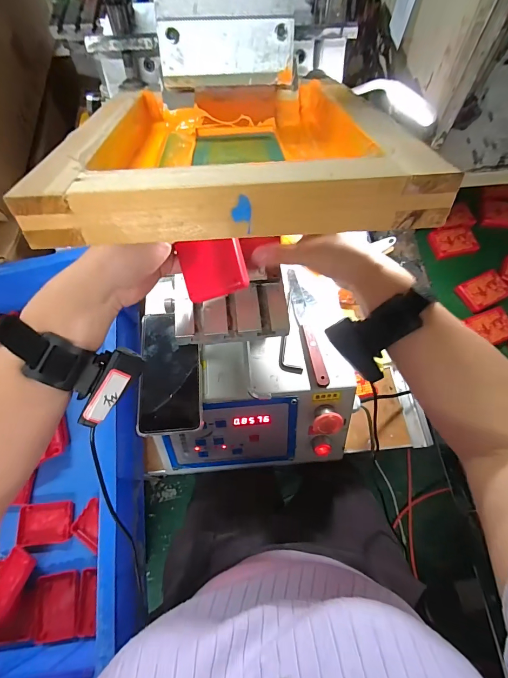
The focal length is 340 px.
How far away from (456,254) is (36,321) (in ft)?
2.205

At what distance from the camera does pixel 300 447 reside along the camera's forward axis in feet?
1.612

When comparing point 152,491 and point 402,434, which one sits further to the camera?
point 152,491

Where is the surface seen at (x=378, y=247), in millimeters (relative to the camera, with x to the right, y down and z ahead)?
(240, -174, 665)

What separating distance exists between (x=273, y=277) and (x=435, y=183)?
226mm

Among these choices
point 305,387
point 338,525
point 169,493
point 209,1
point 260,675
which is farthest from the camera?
point 169,493

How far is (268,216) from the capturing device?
16.2 centimetres

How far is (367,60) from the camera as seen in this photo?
2.295ft

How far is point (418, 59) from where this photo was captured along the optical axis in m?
0.519

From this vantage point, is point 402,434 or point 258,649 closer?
point 258,649

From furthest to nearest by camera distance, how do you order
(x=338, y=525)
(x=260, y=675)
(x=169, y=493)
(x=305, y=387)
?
(x=169, y=493) → (x=338, y=525) → (x=305, y=387) → (x=260, y=675)

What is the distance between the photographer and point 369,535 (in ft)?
1.579

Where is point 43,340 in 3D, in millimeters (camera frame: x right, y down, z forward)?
(-149, 2, 238)

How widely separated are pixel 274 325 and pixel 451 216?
0.529 metres

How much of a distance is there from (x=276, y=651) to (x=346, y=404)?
0.945 feet

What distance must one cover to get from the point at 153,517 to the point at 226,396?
0.926 m

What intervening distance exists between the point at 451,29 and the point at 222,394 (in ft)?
1.761

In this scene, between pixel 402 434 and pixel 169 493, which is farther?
pixel 169 493

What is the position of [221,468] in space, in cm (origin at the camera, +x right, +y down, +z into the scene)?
(-4.9, 20.1, 50.6)

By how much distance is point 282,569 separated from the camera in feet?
1.067

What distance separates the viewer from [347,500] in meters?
0.560

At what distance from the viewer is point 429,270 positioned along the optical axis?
2.056ft

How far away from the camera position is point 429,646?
202mm
